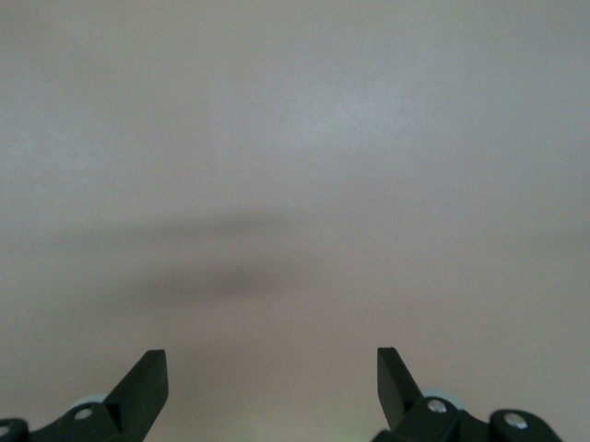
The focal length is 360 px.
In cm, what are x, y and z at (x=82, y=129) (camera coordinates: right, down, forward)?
(-33.7, -14.6, 55.5)

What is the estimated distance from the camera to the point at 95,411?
106mm

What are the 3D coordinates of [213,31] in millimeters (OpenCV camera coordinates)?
(-126, -288, 534)

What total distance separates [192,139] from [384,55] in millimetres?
325

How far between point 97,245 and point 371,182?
0.464 metres

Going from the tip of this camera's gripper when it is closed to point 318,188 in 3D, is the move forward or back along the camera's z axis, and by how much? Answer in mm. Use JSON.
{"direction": "forward", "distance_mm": 414}

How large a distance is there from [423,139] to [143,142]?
1.457 ft

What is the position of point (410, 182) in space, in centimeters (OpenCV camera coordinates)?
(18.4, -6.4, 57.9)

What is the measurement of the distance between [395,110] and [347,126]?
8.0cm

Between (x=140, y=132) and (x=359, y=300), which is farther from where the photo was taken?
(x=359, y=300)

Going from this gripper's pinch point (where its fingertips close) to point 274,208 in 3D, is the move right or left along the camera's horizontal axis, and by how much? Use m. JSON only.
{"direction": "left", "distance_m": 0.027}

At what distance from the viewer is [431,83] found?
0.552m

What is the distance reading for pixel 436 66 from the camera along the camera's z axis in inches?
21.58

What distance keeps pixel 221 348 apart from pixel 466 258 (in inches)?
17.67

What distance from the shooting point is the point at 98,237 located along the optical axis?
23.02 inches

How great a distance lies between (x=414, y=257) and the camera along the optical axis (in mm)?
601

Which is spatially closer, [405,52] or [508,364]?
[405,52]

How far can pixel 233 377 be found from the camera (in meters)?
0.633

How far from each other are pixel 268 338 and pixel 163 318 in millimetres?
184

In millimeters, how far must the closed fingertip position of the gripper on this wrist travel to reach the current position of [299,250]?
431

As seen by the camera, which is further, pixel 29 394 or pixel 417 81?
pixel 29 394

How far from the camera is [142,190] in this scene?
573 millimetres

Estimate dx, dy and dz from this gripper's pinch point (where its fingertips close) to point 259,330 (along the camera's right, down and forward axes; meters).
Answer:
(-0.055, 0.127, 0.454)

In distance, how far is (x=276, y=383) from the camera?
637 mm

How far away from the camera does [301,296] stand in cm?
60.9
